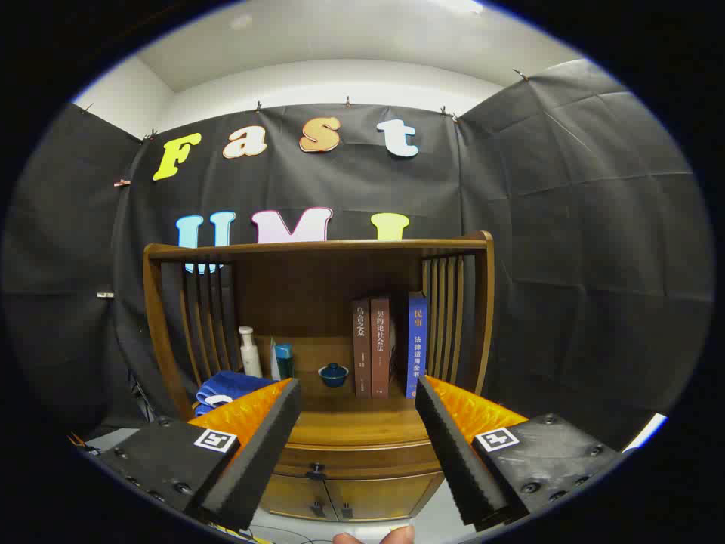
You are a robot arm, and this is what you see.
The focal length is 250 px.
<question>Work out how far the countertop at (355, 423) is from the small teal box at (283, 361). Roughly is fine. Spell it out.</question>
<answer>twenty-three centimetres</answer>
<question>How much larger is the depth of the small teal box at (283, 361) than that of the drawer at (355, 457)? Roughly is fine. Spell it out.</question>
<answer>twenty-two centimetres</answer>
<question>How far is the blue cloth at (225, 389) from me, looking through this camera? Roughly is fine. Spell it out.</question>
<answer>thirty-eight centimetres</answer>
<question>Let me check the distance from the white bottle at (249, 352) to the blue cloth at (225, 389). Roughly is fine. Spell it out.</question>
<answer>fourteen centimetres</answer>
